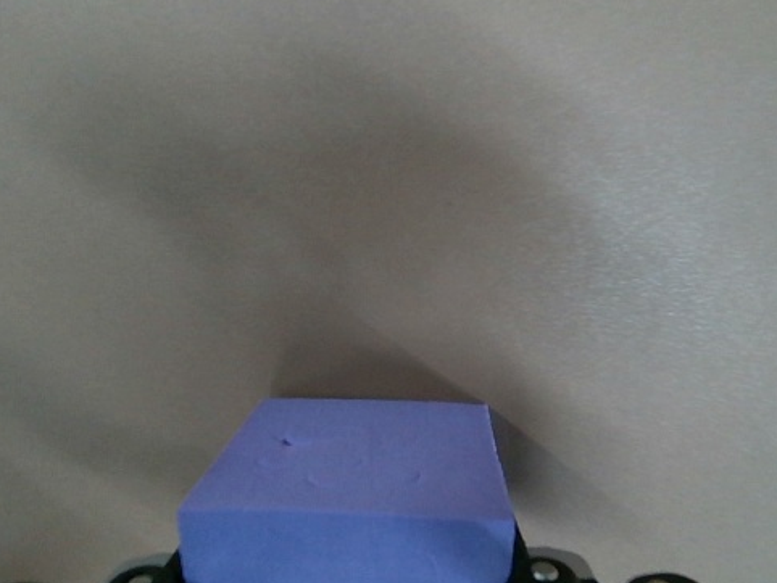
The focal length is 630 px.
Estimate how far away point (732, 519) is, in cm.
15.7
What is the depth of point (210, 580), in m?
0.108
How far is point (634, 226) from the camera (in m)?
0.146
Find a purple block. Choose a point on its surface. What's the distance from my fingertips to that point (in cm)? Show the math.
Where the fingertips would meet: at (361, 512), depth ≈ 16.4 cm
Purple block: at (350, 529), depth ≈ 10.7 cm
Forward = object depth - fingertip depth = 10.7 - 16.4 = -5.7 cm
Right of the fingertips ≈ 0.2 cm
Down from the fingertips ≈ -1.8 cm
Distance = sqrt(forward^2 + right^2 + down^2) = sqrt((-5.7)^2 + 0.2^2 + (-1.8)^2) = 6.0 cm
